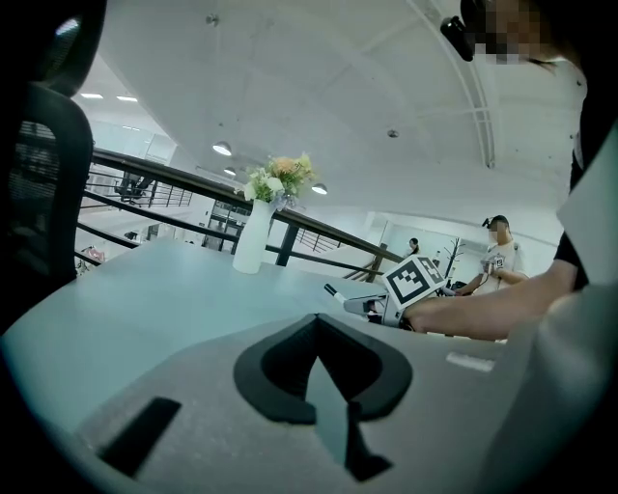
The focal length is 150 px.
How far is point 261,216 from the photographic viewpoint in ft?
1.452

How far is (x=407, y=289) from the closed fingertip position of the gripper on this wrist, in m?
0.156

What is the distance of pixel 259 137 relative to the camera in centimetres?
372.7

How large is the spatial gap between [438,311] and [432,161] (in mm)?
4320

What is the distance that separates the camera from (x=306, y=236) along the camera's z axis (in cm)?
659.4

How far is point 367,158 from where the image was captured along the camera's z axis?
372.4 centimetres

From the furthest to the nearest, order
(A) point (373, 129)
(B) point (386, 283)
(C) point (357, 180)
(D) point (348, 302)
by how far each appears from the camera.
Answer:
(C) point (357, 180) > (A) point (373, 129) > (D) point (348, 302) > (B) point (386, 283)

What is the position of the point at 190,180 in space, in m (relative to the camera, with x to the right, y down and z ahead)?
(-0.569, -0.296, 0.514)

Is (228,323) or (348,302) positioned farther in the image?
(348,302)

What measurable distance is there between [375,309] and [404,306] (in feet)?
0.248

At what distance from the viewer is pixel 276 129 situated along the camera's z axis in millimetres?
3347

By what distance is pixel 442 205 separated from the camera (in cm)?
247.0

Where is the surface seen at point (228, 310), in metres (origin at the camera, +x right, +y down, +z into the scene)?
(-0.173, 0.131, 0.252)

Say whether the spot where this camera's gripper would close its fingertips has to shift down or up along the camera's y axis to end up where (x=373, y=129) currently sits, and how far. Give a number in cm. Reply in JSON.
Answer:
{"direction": "up", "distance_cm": 265.1}

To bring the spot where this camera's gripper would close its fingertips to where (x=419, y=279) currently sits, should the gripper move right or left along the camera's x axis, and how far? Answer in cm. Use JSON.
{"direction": "right", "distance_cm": 15.0}

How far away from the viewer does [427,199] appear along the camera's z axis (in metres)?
2.765

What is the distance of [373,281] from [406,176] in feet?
9.790

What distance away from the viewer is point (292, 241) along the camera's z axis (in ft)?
2.844

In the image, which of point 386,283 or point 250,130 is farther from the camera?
point 250,130

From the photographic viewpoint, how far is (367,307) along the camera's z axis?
0.264 m

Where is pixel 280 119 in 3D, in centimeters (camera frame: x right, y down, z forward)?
(-86.5, -317.6, 292.3)

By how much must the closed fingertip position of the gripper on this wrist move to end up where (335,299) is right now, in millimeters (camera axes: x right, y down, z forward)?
(67, 145, 396)

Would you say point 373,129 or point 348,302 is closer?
point 348,302

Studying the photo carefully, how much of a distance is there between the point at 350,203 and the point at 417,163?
233.9 centimetres

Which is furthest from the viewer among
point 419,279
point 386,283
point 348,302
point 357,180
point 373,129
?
point 357,180

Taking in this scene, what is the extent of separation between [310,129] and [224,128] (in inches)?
103.34

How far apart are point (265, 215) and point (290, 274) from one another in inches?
10.94
